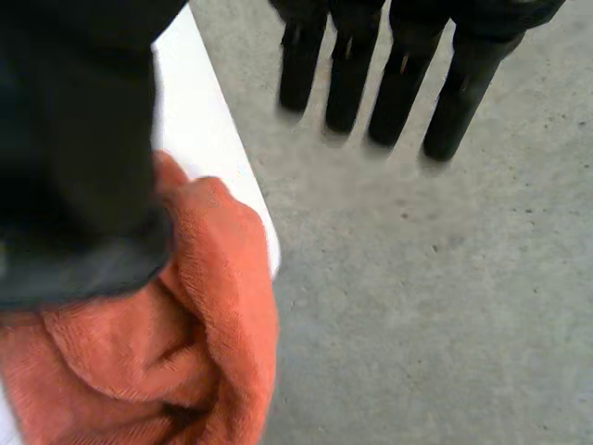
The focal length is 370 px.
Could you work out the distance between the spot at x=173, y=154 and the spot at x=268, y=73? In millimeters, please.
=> 244mm
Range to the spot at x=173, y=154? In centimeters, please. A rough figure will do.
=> 36cm
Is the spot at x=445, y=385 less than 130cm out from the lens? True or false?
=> true
